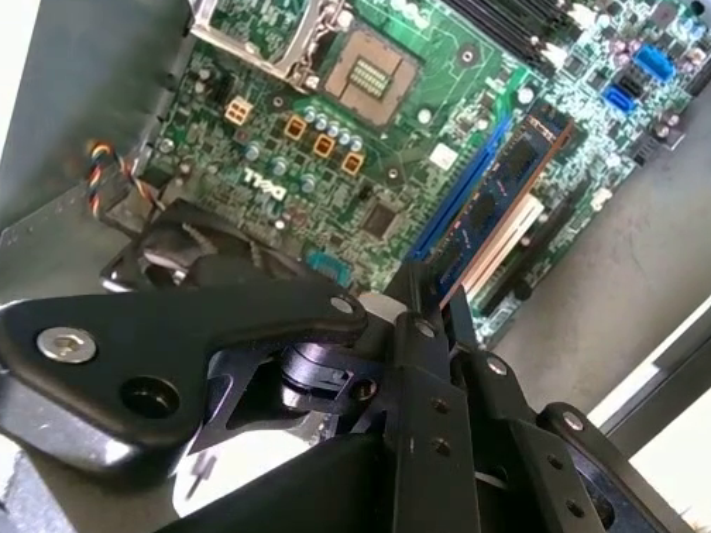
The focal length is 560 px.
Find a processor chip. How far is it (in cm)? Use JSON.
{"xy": [371, 76], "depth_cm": 30.2}
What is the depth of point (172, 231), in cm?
25.9
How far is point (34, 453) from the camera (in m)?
0.066
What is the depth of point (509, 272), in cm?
36.0
